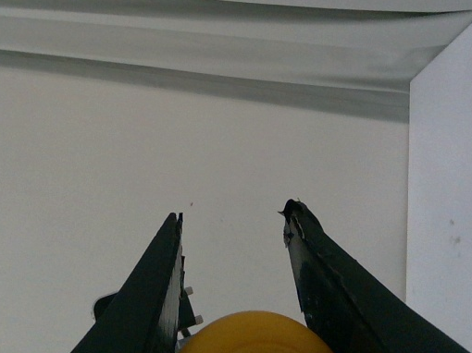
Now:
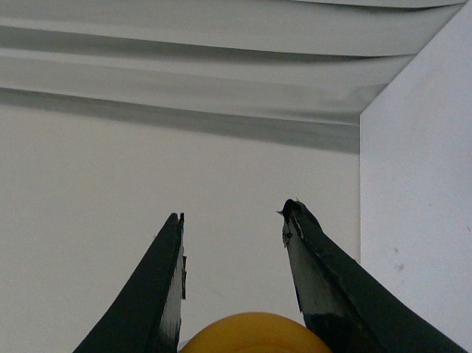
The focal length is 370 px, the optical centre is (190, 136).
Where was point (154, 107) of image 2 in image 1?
[190, 74]
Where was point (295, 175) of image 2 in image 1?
[338, 144]
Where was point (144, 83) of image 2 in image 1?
[182, 48]
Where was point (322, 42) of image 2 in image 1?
out of view
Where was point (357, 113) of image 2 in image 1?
[408, 79]
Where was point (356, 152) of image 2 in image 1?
[405, 122]
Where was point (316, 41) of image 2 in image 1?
out of view
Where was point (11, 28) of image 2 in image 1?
out of view
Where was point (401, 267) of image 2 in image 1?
[457, 240]
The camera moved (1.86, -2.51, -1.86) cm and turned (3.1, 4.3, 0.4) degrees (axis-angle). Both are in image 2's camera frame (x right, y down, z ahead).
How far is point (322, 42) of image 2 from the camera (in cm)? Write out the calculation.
In image 1: out of view, so can't triangulate
Estimated depth ≈ 52.4 cm
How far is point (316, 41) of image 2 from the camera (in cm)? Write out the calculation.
In image 1: out of view, so can't triangulate
Estimated depth ≈ 52.4 cm
